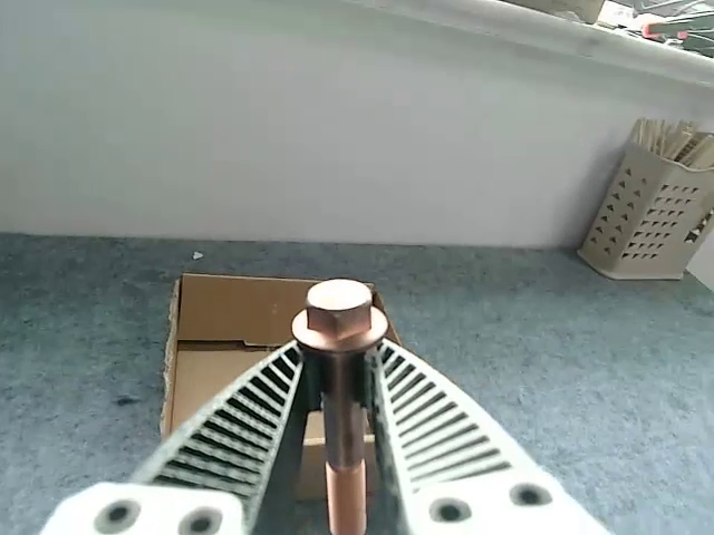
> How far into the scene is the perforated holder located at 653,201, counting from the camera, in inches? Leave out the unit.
23.2
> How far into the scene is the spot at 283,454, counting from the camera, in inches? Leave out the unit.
3.8
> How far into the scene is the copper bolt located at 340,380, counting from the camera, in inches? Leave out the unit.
4.7
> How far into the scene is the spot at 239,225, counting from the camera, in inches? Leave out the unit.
20.3
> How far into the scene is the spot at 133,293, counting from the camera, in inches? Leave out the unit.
16.4
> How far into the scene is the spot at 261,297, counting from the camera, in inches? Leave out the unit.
14.9
